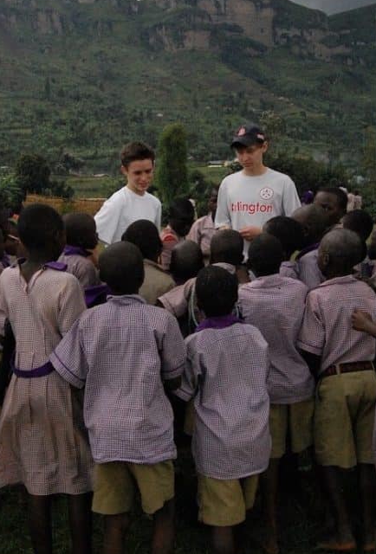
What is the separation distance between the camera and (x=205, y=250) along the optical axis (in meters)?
4.60

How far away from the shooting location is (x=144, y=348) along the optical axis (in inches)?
111

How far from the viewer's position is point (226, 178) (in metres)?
4.84

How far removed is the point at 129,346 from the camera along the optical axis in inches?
111

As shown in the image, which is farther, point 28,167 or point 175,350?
point 28,167

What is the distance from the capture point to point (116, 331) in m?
2.81

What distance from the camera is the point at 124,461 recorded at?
9.48 feet

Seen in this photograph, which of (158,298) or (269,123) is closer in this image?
(158,298)

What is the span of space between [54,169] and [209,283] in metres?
78.0

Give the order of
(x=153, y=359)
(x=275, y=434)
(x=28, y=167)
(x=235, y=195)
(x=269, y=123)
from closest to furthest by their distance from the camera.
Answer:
1. (x=153, y=359)
2. (x=275, y=434)
3. (x=235, y=195)
4. (x=28, y=167)
5. (x=269, y=123)

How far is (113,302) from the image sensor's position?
287cm

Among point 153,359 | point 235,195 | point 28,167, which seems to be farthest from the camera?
point 28,167

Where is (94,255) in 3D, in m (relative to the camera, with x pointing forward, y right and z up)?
(4.04, -0.62, 0.14)

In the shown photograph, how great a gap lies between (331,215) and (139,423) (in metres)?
2.69

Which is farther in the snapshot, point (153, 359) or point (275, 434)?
point (275, 434)

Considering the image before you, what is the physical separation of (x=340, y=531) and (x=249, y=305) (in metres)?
1.32

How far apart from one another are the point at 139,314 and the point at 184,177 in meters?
55.2

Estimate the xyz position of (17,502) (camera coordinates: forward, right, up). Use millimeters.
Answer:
(4161, -1128, -1483)

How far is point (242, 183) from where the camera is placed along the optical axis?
4.71 meters

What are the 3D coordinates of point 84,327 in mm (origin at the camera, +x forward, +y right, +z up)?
(2844, -480, -232)

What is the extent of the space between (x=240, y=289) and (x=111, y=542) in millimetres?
1465

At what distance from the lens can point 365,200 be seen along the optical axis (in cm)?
4504

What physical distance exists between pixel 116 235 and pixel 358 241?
1.81m
